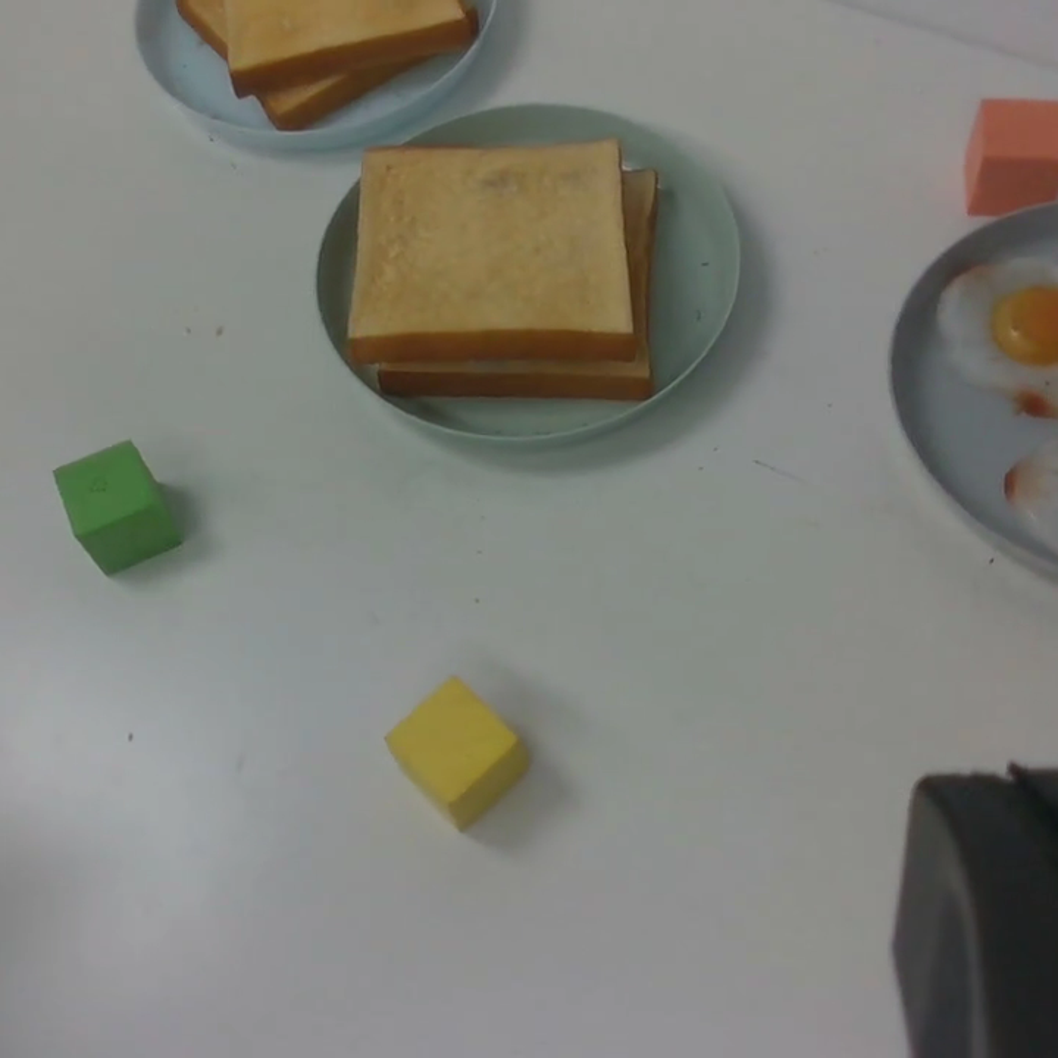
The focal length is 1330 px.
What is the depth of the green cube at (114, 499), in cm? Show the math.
True span ≈ 4.8 cm
Endpoints: (94, 453), (142, 562)
Apparent span = √((142 − 94)² + (562 − 453)²) = 119 px
Depth = focal length × true span ÷ apparent span = 1330 × 4.8 ÷ 119 = 53.6 cm
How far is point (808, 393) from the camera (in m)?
0.558
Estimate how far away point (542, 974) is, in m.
0.460
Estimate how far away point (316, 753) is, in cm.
50.7
